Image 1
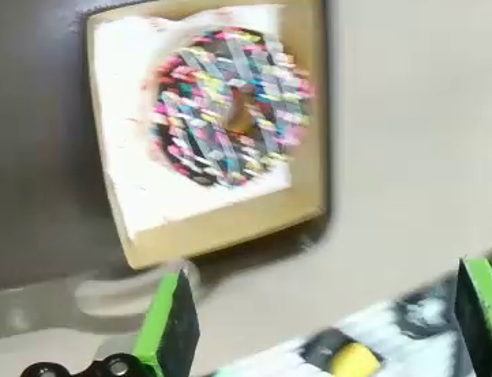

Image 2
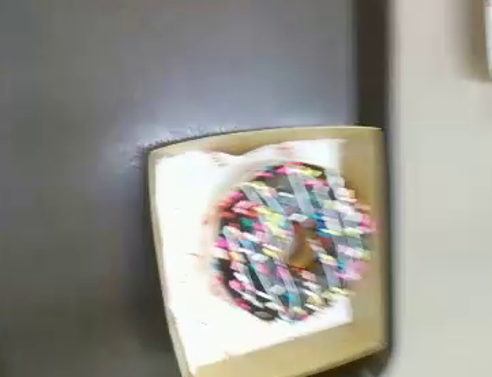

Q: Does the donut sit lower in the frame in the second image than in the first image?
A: yes
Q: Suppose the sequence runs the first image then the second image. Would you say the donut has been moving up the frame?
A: no
